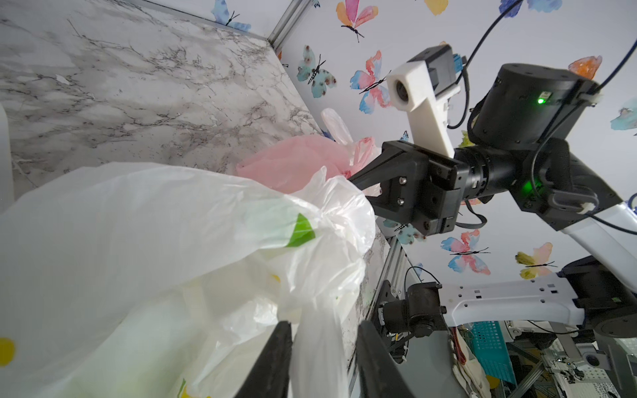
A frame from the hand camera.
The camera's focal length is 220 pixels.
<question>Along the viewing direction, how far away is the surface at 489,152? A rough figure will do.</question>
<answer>I'd estimate 9 inches.</answer>
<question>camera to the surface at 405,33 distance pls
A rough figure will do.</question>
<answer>Approximately 23 inches.</answer>
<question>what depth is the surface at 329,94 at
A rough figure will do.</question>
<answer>Roughly 29 inches from the viewpoint.</answer>
